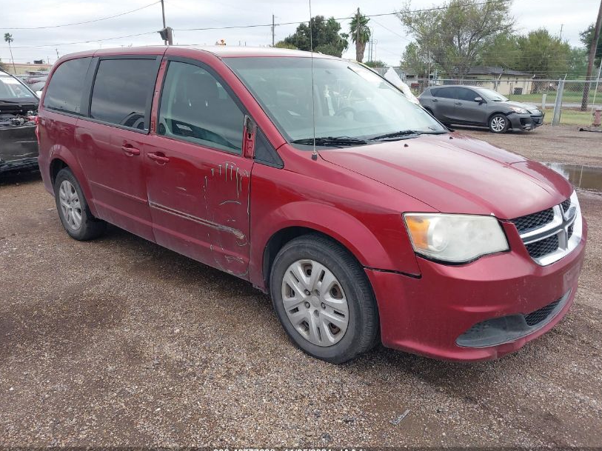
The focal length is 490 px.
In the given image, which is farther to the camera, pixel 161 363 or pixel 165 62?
pixel 165 62

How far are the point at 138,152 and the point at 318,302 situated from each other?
1.89 metres

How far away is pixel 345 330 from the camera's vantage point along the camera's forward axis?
2.67 m

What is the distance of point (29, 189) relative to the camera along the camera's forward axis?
7.42 meters

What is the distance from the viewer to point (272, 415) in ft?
7.99

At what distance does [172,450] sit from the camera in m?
2.21

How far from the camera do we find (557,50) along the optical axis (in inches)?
2241

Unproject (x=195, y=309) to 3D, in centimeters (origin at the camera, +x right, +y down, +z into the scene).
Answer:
(-77, 61, 355)

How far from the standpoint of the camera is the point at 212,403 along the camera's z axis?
252 cm

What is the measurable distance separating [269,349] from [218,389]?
0.48 metres

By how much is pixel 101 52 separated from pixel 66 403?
314cm

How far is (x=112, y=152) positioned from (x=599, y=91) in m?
40.4

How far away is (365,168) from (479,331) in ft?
3.29

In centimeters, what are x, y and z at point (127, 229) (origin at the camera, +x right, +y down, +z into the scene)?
(-150, 4, 421)

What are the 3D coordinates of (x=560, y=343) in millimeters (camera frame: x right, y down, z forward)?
(1626, 743, 3074)

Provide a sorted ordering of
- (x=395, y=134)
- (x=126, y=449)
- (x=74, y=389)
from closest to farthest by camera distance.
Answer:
(x=126, y=449), (x=74, y=389), (x=395, y=134)

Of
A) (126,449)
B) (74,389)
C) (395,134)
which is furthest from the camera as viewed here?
(395,134)

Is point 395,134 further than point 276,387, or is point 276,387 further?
point 395,134

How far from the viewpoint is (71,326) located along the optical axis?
3305 mm

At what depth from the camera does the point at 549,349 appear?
3.01m

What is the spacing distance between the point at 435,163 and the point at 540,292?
87cm

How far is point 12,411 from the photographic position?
2.47 metres

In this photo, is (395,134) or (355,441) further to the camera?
(395,134)
